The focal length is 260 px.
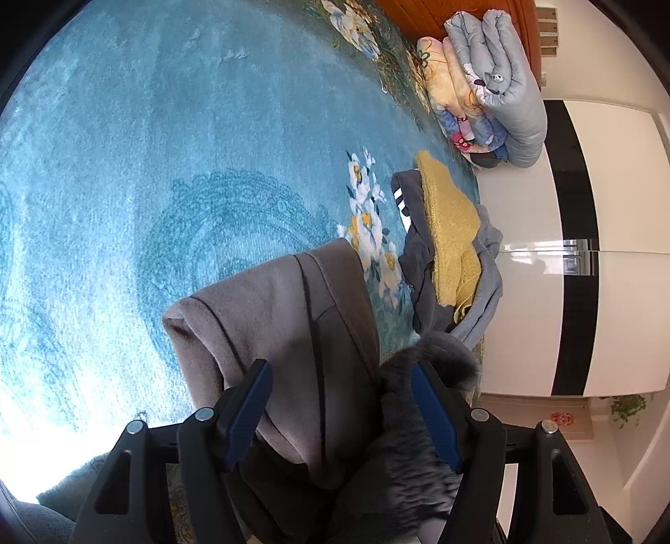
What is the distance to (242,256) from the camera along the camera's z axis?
0.592 feet

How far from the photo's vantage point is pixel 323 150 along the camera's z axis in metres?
0.26

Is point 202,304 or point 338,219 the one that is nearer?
point 202,304

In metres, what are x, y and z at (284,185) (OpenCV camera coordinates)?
(-0.049, -0.099, 0.214)

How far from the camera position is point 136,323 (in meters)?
0.12

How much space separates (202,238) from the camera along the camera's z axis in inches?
6.04

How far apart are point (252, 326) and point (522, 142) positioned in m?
1.10

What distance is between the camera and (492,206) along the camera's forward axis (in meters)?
1.39

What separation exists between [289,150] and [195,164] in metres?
0.10

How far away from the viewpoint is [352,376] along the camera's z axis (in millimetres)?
190

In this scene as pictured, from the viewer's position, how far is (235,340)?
0.13 m

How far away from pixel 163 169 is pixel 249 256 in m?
0.09

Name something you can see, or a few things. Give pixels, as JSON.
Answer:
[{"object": "teal floral bedspread", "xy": [125, 188]}]

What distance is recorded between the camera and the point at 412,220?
0.39 meters

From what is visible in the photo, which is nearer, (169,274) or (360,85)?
(169,274)

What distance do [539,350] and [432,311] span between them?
158.6 centimetres

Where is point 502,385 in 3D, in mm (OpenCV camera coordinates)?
(1214, 671, 1554)
